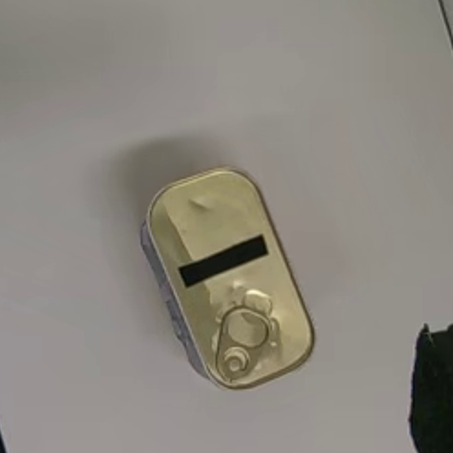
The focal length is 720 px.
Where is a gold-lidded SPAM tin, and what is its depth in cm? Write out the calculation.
Location: (225, 284)
Endpoints: (184, 177), (266, 382)
Span in pixels = √((266 − 184)² + (382 − 177)²) = 221 px
True span ≈ 10.1 cm
Distance from the camera = focal length × true span / span in pixels = 720 × 10.1 / 221 = 32.9 cm
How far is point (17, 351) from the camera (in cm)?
35.0
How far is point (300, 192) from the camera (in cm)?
39.0
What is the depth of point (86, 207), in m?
0.363
